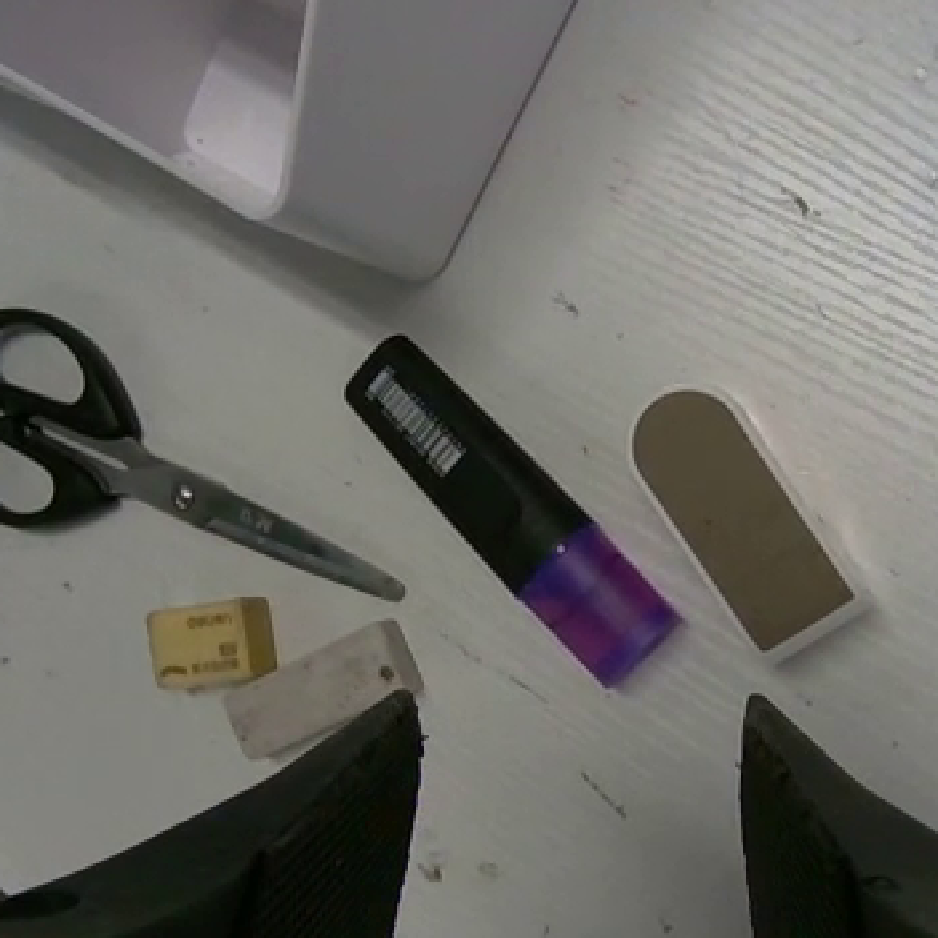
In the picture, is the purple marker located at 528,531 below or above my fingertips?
above
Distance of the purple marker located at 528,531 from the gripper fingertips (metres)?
about 0.114 m
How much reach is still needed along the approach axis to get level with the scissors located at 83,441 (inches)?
about 5.8 in
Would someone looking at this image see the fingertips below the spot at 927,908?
no
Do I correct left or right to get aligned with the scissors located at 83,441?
left
